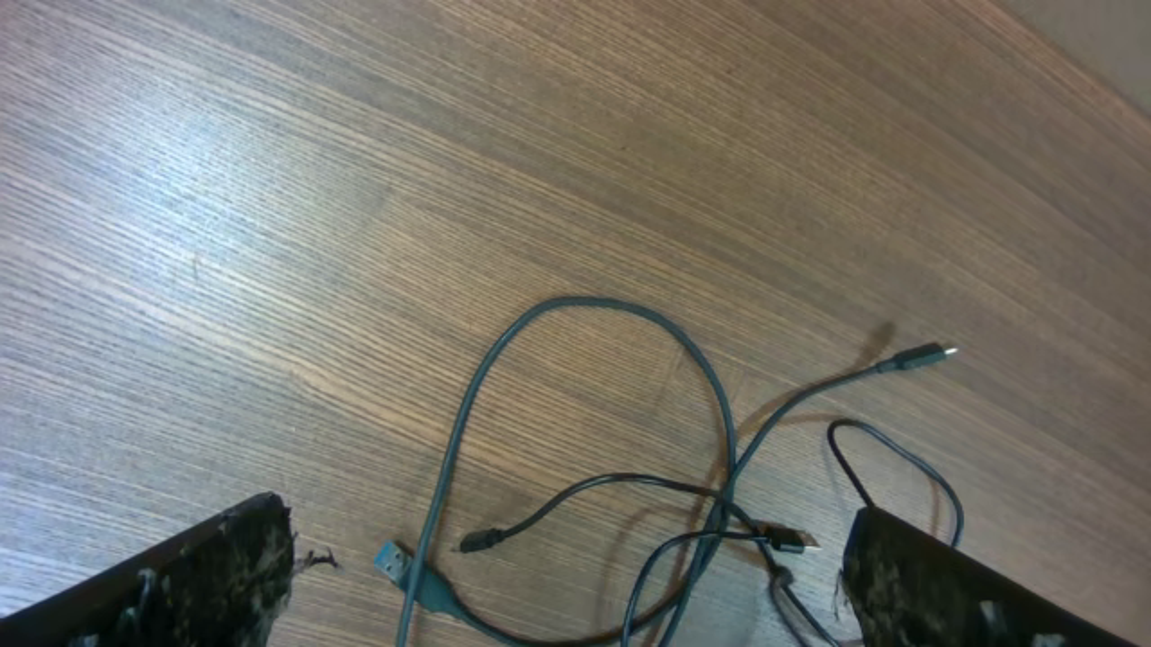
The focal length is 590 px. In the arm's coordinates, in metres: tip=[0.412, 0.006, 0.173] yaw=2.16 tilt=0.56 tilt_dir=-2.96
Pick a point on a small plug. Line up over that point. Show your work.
Small plug: pixel (477, 540)
Spot straight below the gripper: (478, 417)
Gap right in the picture ≈ 0.000 m
Gap up in the picture ≈ -0.057 m
Picture right, in the arm's axes = (cos(yaw), sin(yaw)) = (cos(2.16), sin(2.16)) = (-0.556, 0.831)
Picture up, in the arm's axes = (-sin(yaw), cos(yaw)) = (-0.831, -0.556)
Move = gap right × picture right + gap up × picture up = 0.000 × (-0.556, 0.831) + (-0.057) × (-0.831, -0.556) = (0.047, 0.032) m
Target = tip + move = (0.412, 0.006) + (0.047, 0.032) = (0.459, 0.038) m
Length of the move = √(0.047² + 0.032²) = 0.057 m
Lined up already (within 0.02 m)? 0.057 ≥ 0.02, so no
